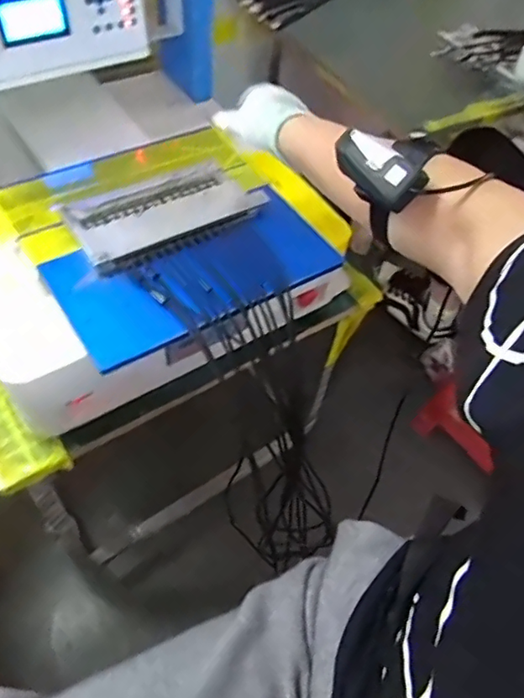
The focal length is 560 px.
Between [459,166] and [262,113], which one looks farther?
[262,113]

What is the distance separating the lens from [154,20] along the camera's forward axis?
2.777 feet

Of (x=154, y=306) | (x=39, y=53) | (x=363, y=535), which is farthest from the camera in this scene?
(x=39, y=53)

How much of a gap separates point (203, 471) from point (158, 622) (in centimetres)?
28.5

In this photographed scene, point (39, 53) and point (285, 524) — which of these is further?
point (285, 524)

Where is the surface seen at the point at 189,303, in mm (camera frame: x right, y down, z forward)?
(-74, -47, 566)

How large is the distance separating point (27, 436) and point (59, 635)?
0.62m

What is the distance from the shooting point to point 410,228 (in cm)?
41.8

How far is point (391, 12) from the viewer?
1098 mm

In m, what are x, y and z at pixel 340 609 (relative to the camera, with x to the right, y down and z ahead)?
(0.062, 0.205, 0.438)

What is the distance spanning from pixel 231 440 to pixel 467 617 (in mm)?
804

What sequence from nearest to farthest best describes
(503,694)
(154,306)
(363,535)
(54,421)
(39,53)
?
(503,694), (363,535), (154,306), (54,421), (39,53)

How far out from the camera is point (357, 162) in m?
0.40

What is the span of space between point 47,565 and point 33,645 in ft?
0.47

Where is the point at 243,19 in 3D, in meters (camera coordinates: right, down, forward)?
(-0.033, -0.604, 1.021)

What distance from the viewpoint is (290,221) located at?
2.258 ft

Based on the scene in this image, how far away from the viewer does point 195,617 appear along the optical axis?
1025 millimetres

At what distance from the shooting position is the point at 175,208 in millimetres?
641

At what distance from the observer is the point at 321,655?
43.5 centimetres

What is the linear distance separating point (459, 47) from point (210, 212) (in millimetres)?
567

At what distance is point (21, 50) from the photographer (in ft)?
2.28

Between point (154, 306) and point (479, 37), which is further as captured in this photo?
point (479, 37)

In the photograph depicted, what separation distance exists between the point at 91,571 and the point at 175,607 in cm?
16.8
